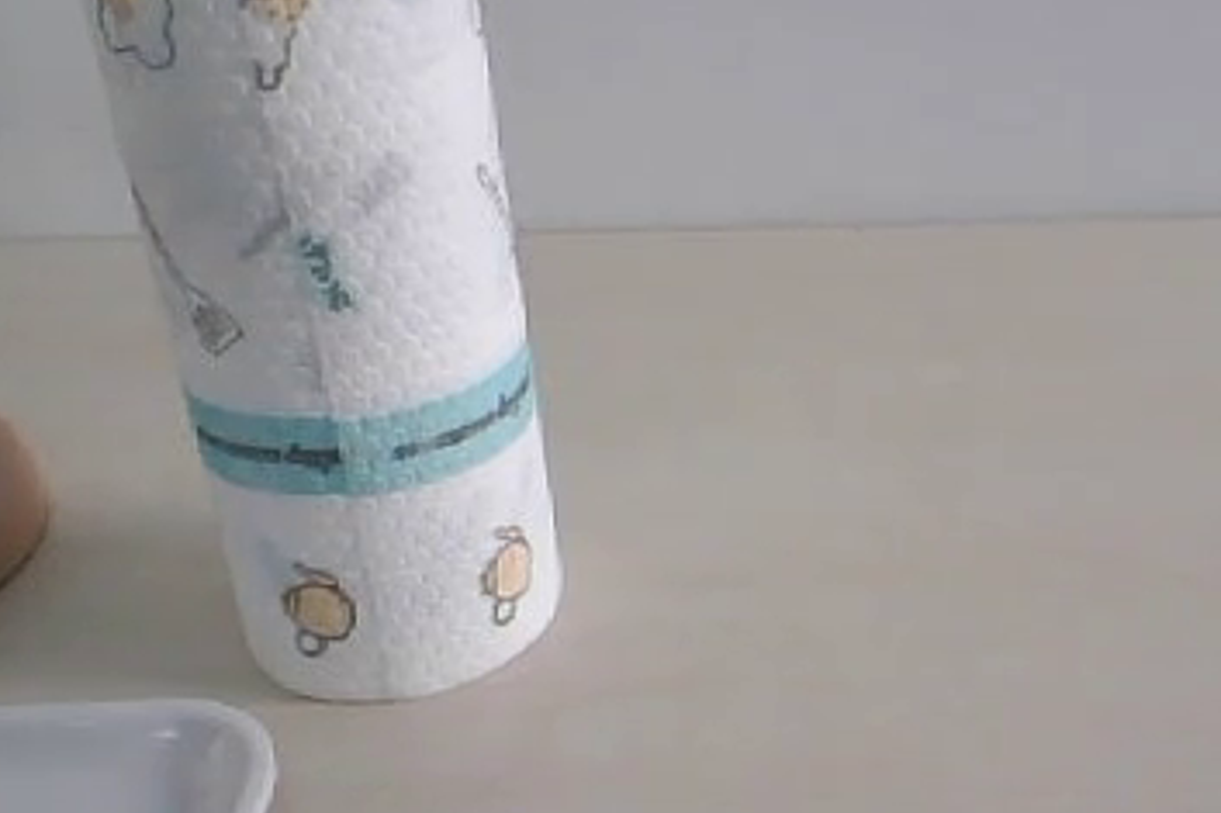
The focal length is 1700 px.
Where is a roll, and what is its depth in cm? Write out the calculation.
Position in the image: (330, 233)
Opposite edges: (152, 269), (511, 216)
Size in the image = √((511 - 152)² + (269 - 216)²) = 363 px
Physical size ≈ 7.8 cm
Distance from the camera = focal length × physical size / size in the image = 1700 × 7.8 / 363 = 36.5 cm
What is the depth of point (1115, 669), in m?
0.433
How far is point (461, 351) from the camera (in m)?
0.390
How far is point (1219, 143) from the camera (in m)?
0.641
